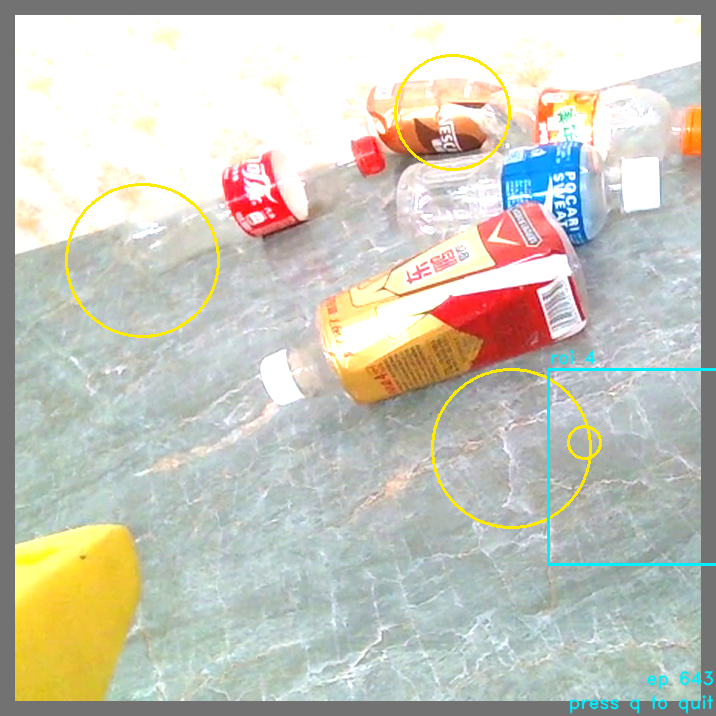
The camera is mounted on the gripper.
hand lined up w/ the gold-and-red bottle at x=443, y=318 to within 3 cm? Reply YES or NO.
NO
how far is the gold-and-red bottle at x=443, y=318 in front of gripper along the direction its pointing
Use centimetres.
approximately 21.2 cm
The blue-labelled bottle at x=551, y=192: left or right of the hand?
right
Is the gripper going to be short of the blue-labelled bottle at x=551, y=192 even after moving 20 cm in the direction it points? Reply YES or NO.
YES
